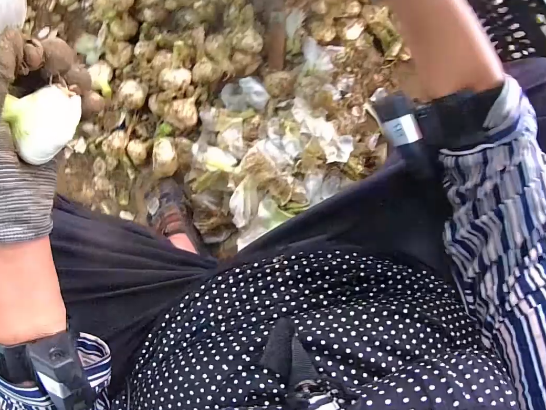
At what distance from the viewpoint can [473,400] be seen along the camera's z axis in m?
0.117

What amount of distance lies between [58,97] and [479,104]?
25.4 centimetres

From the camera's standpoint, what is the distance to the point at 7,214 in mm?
140

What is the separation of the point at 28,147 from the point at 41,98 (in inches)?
1.17

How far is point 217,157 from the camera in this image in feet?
1.636

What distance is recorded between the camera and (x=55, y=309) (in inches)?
7.46

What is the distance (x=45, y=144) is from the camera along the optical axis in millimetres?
143

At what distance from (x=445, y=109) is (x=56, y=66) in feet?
0.822

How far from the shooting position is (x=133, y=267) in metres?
0.274

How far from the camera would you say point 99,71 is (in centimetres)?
49.5

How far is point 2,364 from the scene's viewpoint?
14.7 cm

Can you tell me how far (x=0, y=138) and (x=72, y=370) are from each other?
146 mm

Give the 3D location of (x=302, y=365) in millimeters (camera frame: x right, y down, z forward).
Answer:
(21, 101, 186)

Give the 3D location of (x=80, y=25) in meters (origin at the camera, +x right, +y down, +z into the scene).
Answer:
(-0.387, -0.385, 0.512)

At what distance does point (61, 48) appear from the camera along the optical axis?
0.141 metres

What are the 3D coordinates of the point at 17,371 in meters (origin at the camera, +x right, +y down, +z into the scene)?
(-0.178, 0.122, 0.153)
